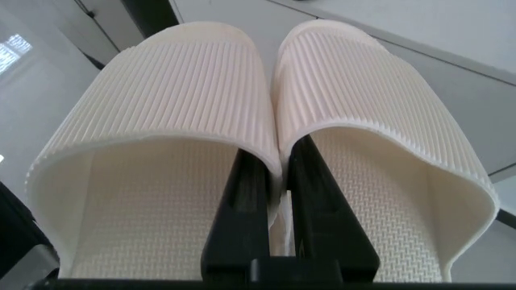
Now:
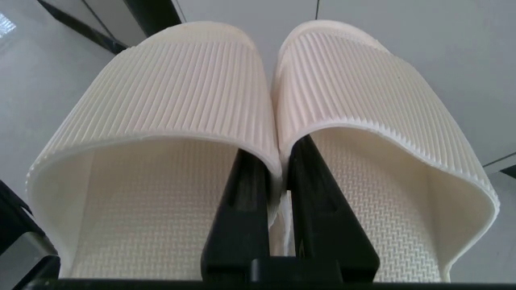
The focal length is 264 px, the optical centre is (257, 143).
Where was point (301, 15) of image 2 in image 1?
hidden
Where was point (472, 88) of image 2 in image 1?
hidden
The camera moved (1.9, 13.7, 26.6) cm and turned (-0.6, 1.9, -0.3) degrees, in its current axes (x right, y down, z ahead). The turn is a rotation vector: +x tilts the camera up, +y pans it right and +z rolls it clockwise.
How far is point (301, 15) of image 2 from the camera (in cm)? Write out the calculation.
Match in image 1: hidden, so can't triangulate
Depth: about 35.2 cm
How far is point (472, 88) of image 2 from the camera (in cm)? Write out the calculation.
Match in image 1: hidden, so can't triangulate
Depth: about 30.3 cm
